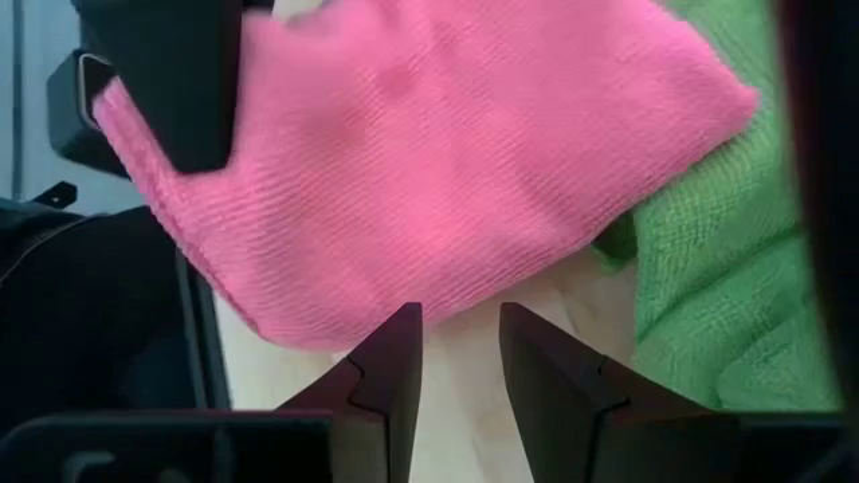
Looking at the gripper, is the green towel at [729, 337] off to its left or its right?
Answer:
Right.
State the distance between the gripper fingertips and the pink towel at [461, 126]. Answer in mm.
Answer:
It's 55mm.
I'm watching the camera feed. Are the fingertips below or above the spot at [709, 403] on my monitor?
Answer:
The fingertips appear above the spot at [709, 403] in the photo.
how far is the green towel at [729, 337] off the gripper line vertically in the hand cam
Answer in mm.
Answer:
Approximately 5mm down.
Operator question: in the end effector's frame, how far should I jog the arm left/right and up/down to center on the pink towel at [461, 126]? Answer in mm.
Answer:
It's 1mm left and 43mm up in the gripper's frame.
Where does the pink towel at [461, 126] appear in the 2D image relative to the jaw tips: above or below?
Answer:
In the 2D image, the pink towel at [461, 126] is above the jaw tips.
